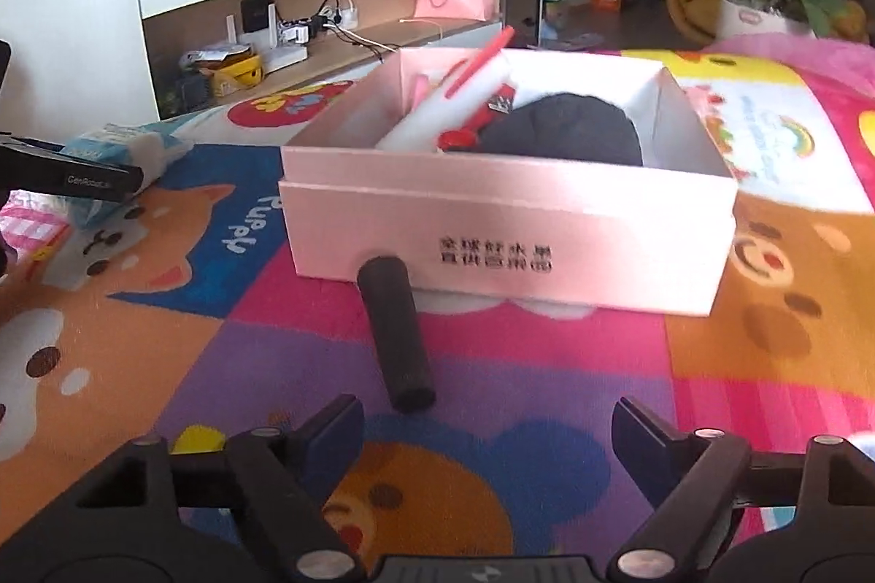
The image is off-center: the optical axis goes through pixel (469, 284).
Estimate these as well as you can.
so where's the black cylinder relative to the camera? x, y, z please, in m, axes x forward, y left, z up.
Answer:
(0.205, 0.034, -0.023)
